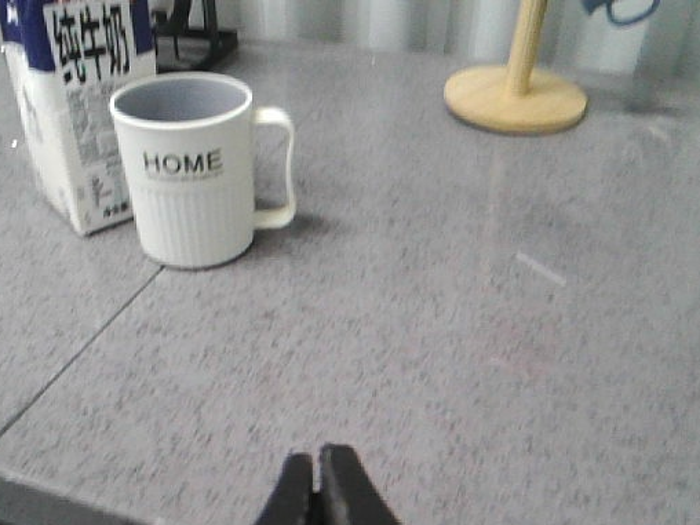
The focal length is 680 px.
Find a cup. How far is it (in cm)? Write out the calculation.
Pixel: (189, 217)
Opposite edges: (191, 72), (232, 256)
Span in the image = sqrt((232 - 191)**2 + (256 - 72)**2) = 189 px
True span ~ 11.7 cm
Distance = focal length * true span / span in the image = 680 * 11.7 / 189 = 42.1 cm
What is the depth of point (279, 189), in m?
0.52
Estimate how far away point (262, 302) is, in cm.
40.5
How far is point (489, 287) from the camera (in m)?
0.41
